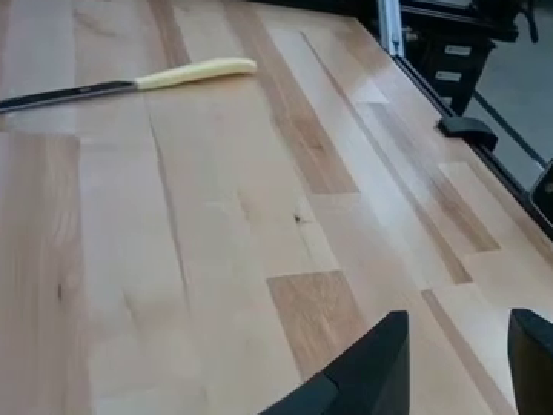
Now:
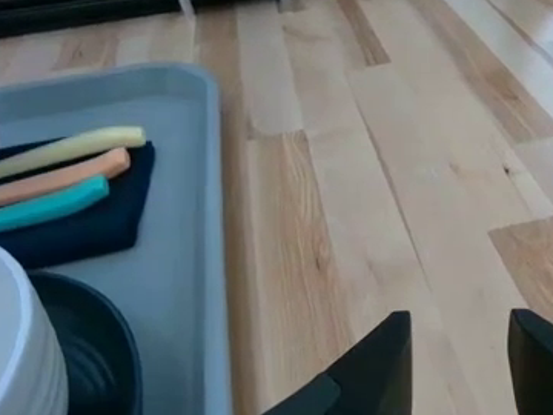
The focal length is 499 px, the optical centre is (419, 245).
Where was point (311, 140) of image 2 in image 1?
[82, 149]
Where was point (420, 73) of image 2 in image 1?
[227, 102]
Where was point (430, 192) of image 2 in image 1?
[214, 229]
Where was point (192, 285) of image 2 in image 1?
out of view
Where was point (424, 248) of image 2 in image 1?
[196, 288]
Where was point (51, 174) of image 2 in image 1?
out of view
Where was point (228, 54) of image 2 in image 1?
out of view
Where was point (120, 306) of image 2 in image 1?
out of view
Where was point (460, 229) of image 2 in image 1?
[238, 272]
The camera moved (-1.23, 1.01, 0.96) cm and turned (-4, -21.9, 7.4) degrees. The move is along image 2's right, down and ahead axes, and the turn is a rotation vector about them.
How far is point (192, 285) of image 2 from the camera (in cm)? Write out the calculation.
Same point in image 1: out of view, so can't triangulate
Depth by eye ≈ 26.8 cm
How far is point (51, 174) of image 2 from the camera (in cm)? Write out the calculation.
Same point in image 1: out of view, so can't triangulate
Depth by eye ≈ 32.1 cm
